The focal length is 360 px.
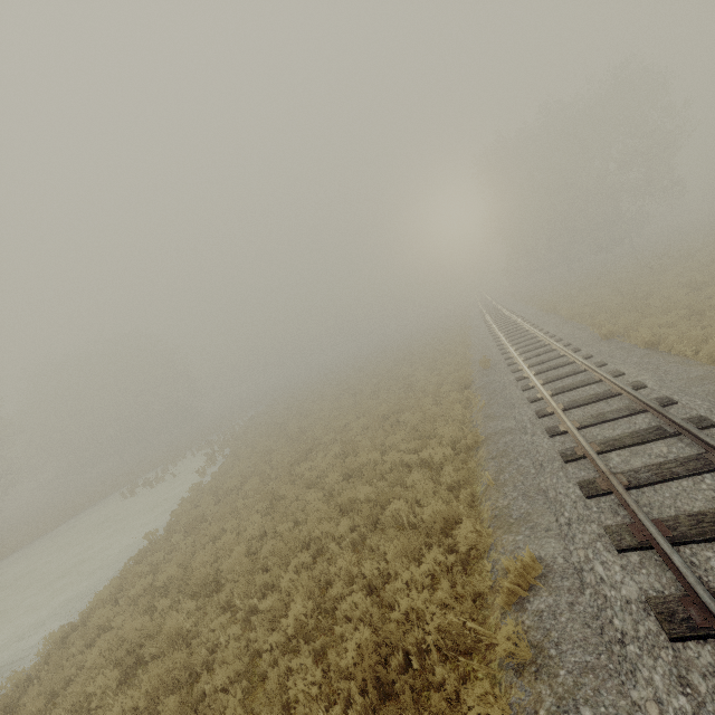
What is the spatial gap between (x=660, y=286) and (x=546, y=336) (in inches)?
286

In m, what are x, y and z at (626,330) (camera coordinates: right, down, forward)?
(10.58, -1.08, 14.08)

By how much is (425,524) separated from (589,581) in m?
3.31

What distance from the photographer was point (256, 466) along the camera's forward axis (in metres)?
17.8

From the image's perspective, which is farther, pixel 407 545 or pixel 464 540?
pixel 407 545

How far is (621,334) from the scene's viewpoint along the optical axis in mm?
14055

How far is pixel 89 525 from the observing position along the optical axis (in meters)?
24.2

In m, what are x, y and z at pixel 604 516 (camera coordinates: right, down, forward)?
(3.68, 2.37, 5.32)

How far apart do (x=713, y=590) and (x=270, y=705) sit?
6057 mm

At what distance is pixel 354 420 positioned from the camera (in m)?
17.8

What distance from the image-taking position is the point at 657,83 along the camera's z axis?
32.8 meters

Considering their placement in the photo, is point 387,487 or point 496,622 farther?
point 387,487

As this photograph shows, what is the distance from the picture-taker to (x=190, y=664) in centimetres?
655

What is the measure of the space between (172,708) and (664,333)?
1630 cm

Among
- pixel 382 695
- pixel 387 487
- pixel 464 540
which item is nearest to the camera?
pixel 382 695

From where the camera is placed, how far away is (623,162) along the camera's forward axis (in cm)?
3238

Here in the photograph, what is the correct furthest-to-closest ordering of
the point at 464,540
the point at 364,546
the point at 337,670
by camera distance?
the point at 364,546, the point at 464,540, the point at 337,670

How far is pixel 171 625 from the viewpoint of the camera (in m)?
7.48

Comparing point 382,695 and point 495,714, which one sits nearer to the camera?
point 495,714
